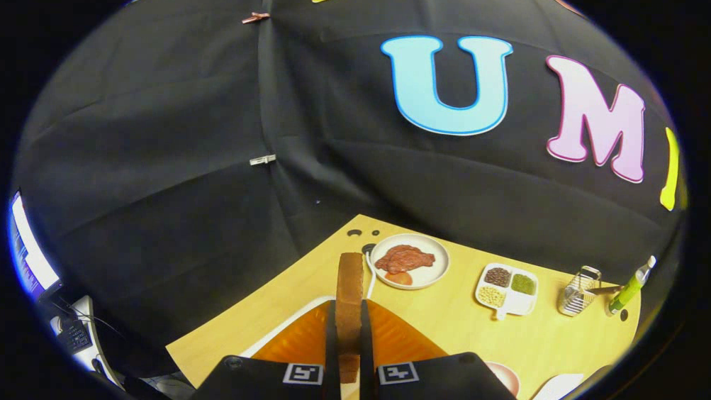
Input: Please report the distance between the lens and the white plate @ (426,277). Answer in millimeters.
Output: Roughly 526 mm.
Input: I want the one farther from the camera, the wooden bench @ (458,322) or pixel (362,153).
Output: Pixel (362,153).
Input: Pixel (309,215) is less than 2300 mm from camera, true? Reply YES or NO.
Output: YES.
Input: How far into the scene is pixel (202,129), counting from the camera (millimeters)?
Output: Roughly 609 mm.
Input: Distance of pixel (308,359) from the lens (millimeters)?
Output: Roughly 72 mm.
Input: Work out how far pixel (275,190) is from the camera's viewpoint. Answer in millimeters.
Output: Roughly 910 mm.
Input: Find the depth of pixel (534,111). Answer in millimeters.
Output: Roughly 392 mm.
